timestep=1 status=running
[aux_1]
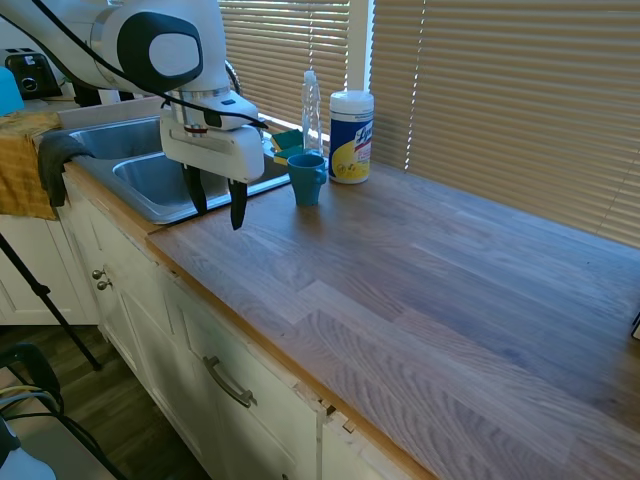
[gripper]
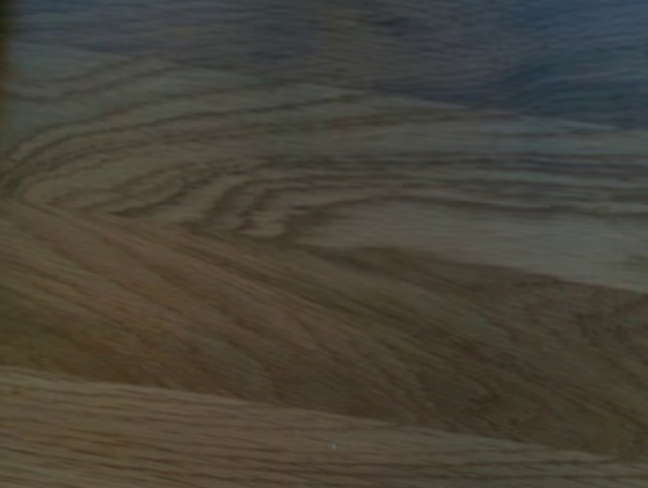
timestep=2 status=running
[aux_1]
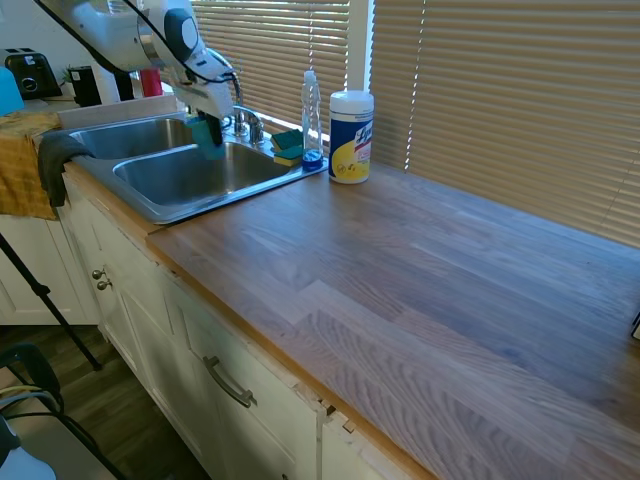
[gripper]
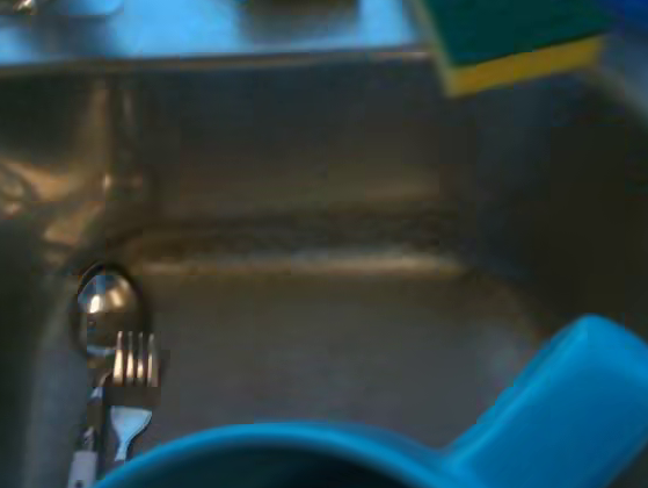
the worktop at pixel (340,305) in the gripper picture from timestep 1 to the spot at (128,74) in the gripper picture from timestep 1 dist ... 10.2 cm
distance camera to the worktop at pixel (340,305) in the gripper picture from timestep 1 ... 22.1 cm
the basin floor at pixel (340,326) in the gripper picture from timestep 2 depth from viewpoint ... 41.3 cm
